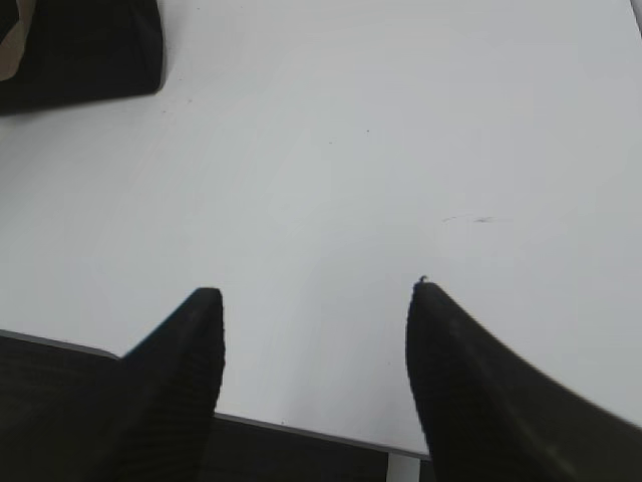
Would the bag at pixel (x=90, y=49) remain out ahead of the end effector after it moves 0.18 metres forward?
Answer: Yes.
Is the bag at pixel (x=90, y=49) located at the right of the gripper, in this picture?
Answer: No.
